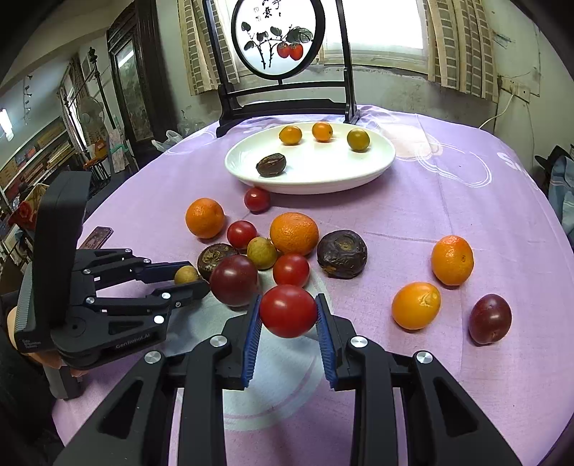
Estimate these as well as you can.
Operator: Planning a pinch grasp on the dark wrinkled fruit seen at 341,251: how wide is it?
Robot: 4.3 centimetres or so.
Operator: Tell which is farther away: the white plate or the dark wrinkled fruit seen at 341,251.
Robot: Looks like the white plate.
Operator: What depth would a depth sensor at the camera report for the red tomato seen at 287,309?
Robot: The depth is 10.2 centimetres.
